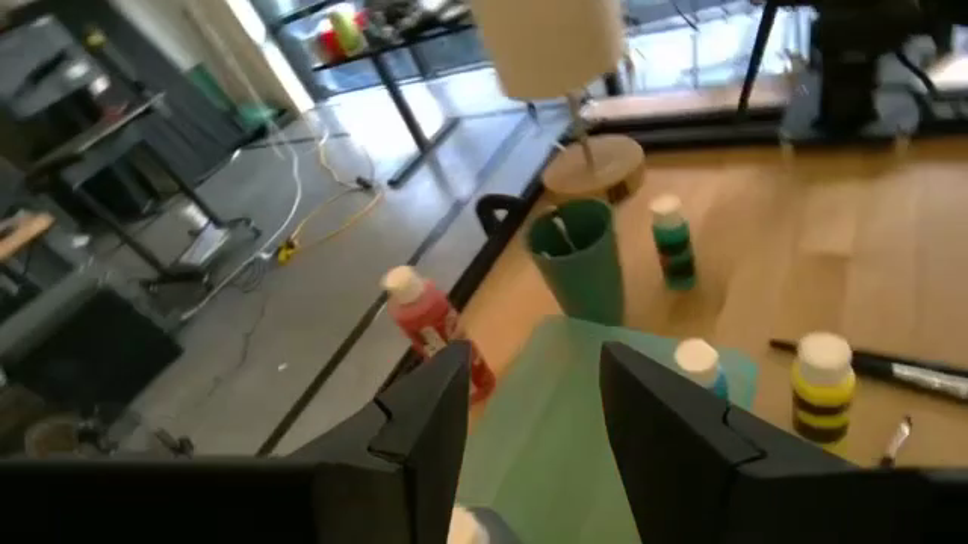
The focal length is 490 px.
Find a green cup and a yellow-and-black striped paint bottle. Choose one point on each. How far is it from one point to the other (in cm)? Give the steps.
Green cup: pixel (580, 269), depth ≈ 42.5 cm
Yellow-and-black striped paint bottle: pixel (825, 383), depth ≈ 30.1 cm
Gap across the image ≈ 14.9 cm
Depth gap = 42.5 − 30.1 = 12.4 cm
Total distance = √(gap across the image² + depth gap²) = √(14.9² + 12.4²) = 19.4 cm
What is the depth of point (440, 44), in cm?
374.3
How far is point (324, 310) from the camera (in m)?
2.31
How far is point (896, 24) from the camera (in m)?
0.47
